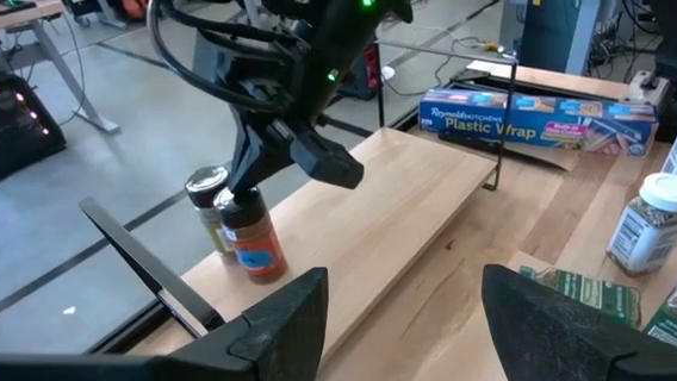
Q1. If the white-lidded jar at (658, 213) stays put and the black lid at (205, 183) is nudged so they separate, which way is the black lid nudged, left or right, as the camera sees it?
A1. left

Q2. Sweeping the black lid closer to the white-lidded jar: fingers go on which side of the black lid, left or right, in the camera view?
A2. left

